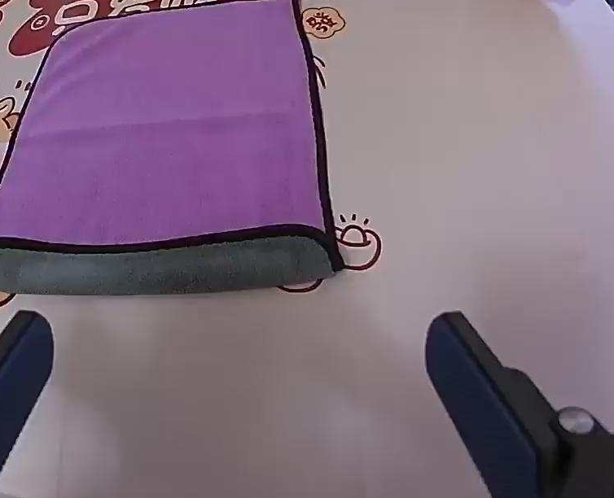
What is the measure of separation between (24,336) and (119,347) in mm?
241

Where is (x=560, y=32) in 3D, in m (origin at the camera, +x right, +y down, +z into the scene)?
(0.312, -0.241, 0.496)

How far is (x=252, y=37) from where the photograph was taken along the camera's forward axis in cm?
47.1

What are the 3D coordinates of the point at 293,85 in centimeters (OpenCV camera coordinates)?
(-1.1, -14.9, 43.9)

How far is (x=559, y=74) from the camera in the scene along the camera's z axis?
0.460 metres

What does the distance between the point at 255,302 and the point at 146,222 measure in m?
0.106

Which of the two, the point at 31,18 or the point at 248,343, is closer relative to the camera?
the point at 248,343

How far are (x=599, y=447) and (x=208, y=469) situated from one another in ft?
0.871

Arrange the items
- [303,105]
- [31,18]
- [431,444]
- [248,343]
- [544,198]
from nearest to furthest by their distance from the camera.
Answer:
[431,444], [248,343], [544,198], [303,105], [31,18]

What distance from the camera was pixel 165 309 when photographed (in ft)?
1.115

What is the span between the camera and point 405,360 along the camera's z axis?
328mm

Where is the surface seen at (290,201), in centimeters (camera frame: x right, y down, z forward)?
(-1.3, -3.6, 38.1)

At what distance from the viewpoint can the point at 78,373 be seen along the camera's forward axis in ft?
1.032

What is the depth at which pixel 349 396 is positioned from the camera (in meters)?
0.316

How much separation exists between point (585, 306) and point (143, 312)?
13.08 inches

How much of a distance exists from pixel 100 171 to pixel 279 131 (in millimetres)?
157

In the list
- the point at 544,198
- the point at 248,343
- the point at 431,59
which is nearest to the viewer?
the point at 248,343

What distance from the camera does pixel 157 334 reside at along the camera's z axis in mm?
332

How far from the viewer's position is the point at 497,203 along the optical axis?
386 mm

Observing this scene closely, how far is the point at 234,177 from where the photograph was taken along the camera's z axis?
1.280 ft

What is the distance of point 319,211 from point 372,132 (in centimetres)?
9.6

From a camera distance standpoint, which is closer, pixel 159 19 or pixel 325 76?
pixel 325 76

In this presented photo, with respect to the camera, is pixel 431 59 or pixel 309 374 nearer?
pixel 309 374
